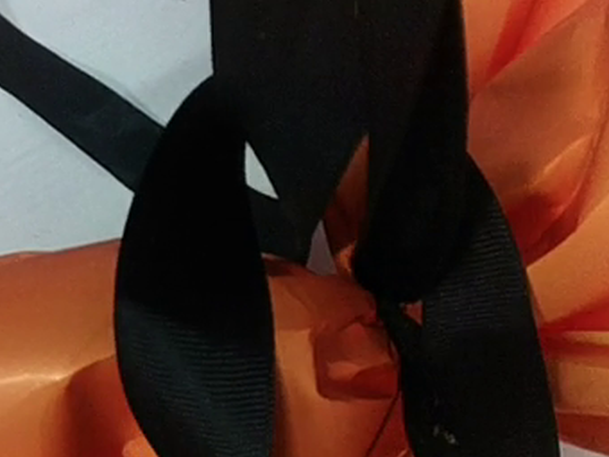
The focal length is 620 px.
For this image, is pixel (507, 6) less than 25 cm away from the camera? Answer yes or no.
Yes.
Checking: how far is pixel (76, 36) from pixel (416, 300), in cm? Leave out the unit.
19.3
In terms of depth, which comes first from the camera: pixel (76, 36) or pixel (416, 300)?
pixel (416, 300)
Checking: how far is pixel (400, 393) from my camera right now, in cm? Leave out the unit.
10.7
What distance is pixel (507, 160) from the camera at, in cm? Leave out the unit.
11.4
